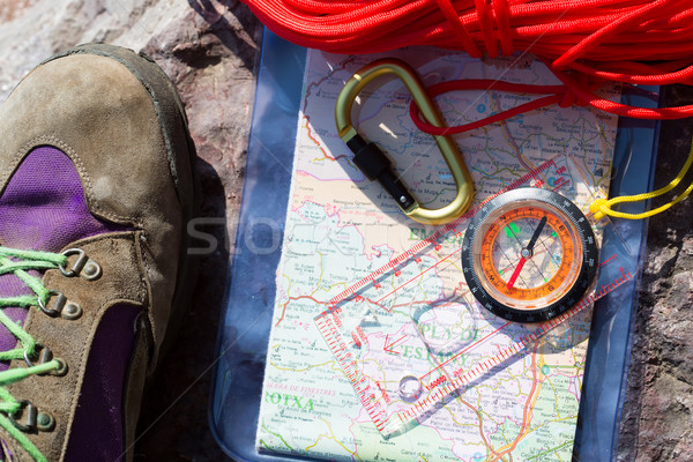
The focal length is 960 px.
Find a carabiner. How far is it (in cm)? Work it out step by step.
Position in the image: (380, 159)
Edge pixels: (356, 73), (451, 221)
Size in pixels = √((451 − 356)² + (221 − 73)²) = 176 px
Actual size ≈ 7.6 cm
Distance = focal length × actual size / size in pixels = 960 × 7.6 / 176 = 41.5 cm
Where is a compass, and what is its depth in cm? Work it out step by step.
Position in the image: (529, 255)
Edge pixels: (464, 275), (594, 235)
Size in pixels = √((594 − 464)² + (275 − 235)²) = 136 px
Actual size ≈ 5.9 cm
Distance = focal length × actual size / size in pixels = 960 × 5.9 / 136 = 41.6 cm
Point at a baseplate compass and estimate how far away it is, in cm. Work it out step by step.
Position in the image: (456, 323)
Edge pixels: (348, 379), (606, 222)
Size in pixels = √((606 − 348)² + (379 − 222)²) = 302 px
Actual size ≈ 13.3 cm
Distance = focal length × actual size / size in pixels = 960 × 13.3 / 302 = 42.3 cm
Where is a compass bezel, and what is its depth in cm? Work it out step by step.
Position in the image: (556, 208)
Edge pixels: (462, 270), (595, 239)
Size in pixels = √((595 − 462)² + (270 − 239)²) = 137 px
Actual size ≈ 5.8 cm
Distance = focal length × actual size / size in pixels = 960 × 5.8 / 137 = 40.6 cm
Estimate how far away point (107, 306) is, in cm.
39.5
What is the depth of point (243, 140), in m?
0.45
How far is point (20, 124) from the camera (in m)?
0.41
